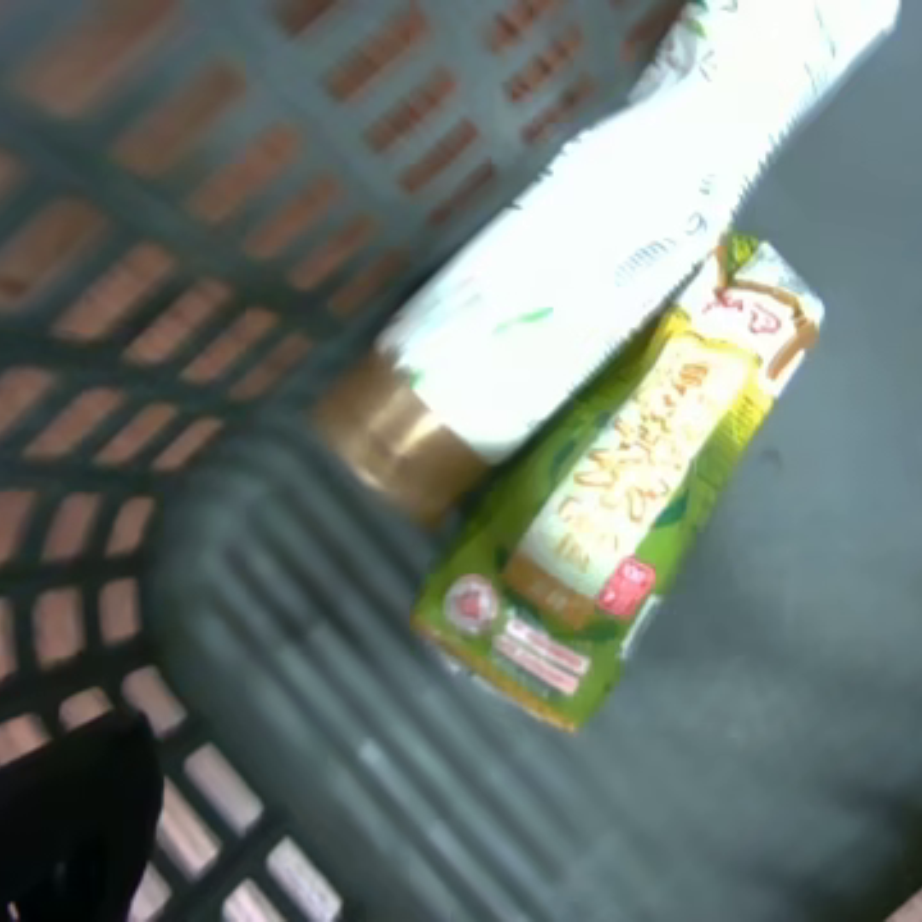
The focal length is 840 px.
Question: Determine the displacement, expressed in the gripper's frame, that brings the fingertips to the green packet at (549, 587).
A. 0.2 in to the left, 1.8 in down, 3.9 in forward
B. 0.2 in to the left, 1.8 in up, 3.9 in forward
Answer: A.

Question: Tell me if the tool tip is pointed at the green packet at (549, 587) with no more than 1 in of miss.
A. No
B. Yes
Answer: A.

